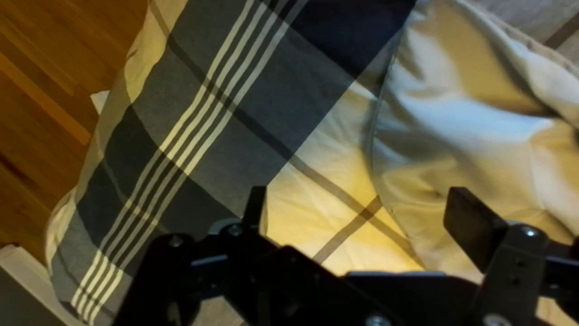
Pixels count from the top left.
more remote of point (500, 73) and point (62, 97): point (62, 97)
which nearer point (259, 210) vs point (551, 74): point (259, 210)
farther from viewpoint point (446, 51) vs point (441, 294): point (446, 51)
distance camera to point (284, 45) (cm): 24.5
